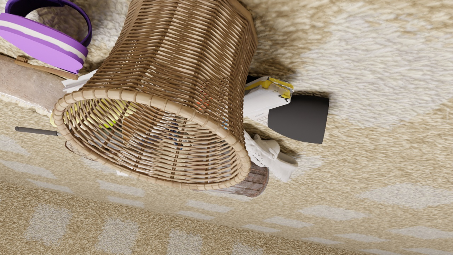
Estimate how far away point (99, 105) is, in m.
0.612
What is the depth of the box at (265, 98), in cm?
58.8
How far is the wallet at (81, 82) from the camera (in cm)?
62.2
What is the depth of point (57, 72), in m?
0.597
